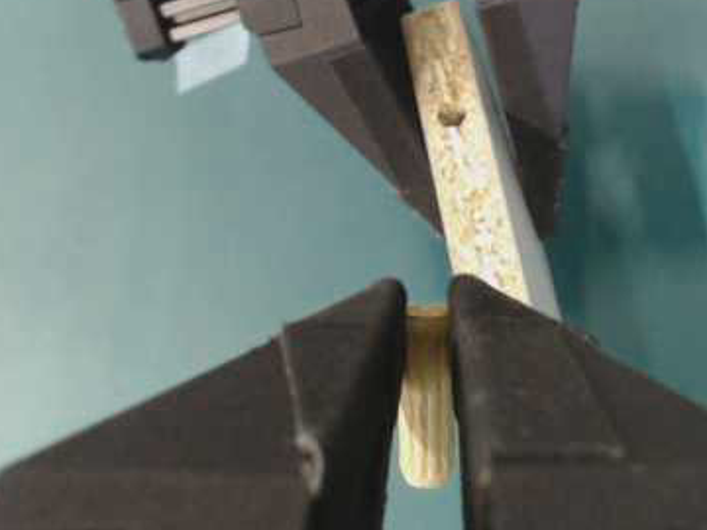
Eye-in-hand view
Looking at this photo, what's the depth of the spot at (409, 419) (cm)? About 15.6cm.
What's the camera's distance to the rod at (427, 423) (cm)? Looks like 15.5cm.
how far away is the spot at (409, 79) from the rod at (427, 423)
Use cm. Looks like 16.9cm.
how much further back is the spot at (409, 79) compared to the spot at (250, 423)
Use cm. 20.8cm, approximately.
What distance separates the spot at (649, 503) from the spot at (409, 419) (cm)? 7.3cm
